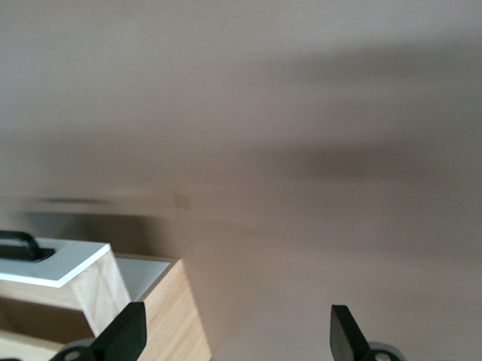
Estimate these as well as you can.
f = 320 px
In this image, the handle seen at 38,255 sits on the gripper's left.
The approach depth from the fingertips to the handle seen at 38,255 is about 0.233 metres.
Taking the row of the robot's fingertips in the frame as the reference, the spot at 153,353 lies below it.
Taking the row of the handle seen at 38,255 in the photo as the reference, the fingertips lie below it.
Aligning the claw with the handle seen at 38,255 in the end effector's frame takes 0.272 metres left and 0.043 metres down.
